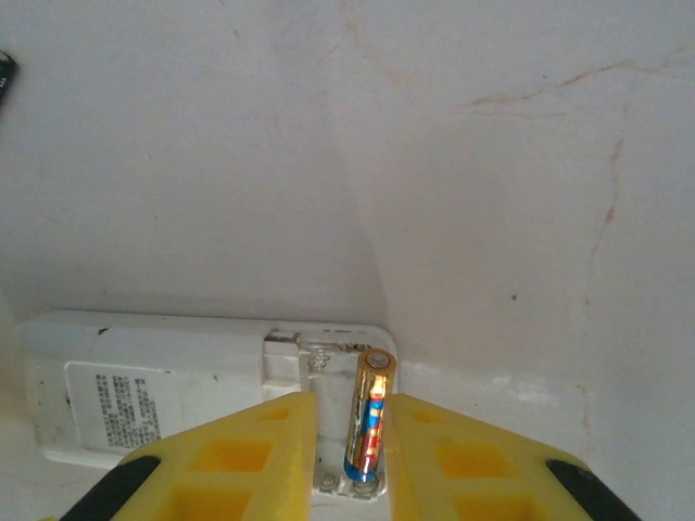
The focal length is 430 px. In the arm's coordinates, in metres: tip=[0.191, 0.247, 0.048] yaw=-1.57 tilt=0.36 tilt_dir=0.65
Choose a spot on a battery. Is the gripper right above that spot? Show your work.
Battery: pixel (375, 377)
Going straight down, the gripper lands at: (366, 377)
Error right in the image ≈ 0.003 m
Error up in the image ≈ 0.001 m
Image right, in the arm's axes = (cos(yaw), sin(yaw)) = (cos(-1.57), sin(-1.57)) = (0.001, -1.000)
Image up, in the arm's axes = (-sin(yaw), cos(yaw)) = (1.000, 0.001)
Move = error right * image right + error up * image up = 0.003 * (0.001, -1.000) + 0.001 * (1.000, 0.001) = (0.001, -0.003) m
Target = tip + move = (0.191, 0.247) + (0.001, -0.003) = (0.192, 0.244) m
Distance to move = sqrt(0.001^2 + (-0.003)^2) = 0.003 m
Lined up (within 0.02 m)? 0.003 < 0.02, so yes
